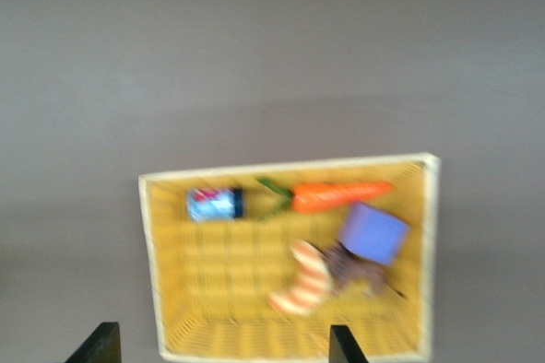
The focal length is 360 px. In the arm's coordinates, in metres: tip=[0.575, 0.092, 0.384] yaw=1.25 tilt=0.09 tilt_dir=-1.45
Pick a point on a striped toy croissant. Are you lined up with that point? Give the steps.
Striped toy croissant: pixel (312, 286)
Where the gripper would land: (263, 203)
Gap right in the picture ≈ 0.073 m
Gap up in the picture ≈ -0.121 m
Picture right, in the arm's axes = (cos(yaw), sin(yaw)) = (cos(1.25), sin(1.25)) = (0.315, 0.949)
Picture up, in the arm's axes = (-sin(yaw), cos(yaw)) = (-0.949, 0.315)
Move = gap right * picture right + gap up * picture up = 0.073 * (0.315, 0.949) + (-0.121) * (-0.949, 0.315) = (0.138, 0.031) m
New position = tip + move = (0.575, 0.092) + (0.138, 0.031) = (0.713, 0.123) m
Distance to move = sqrt(0.138^2 + 0.031^2) = 0.141 m
Lined up (within 0.02 m)? 0.141 >= 0.02, so no
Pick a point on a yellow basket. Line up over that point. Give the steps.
Yellow basket: pixel (216, 270)
Where the gripper would land: (263, 203)
Gap right in the picture ≈ -0.076 m
Gap up in the picture ≈ -0.108 m
Picture right, in the arm's axes = (cos(yaw), sin(yaw)) = (cos(1.25), sin(1.25)) = (0.315, 0.949)
Picture up, in the arm's axes = (-sin(yaw), cos(yaw)) = (-0.949, 0.315)
Move = gap right * picture right + gap up * picture up = -0.076 * (0.315, 0.949) + (-0.108) * (-0.949, 0.315) = (0.079, -0.106) m
New position = tip + move = (0.575, 0.092) + (0.079, -0.106) = (0.654, -0.014) m
Distance to move = sqrt(0.079^2 + (-0.106)^2) = 0.132 m
Lined up already (within 0.02 m)? 0.132 >= 0.02, so no
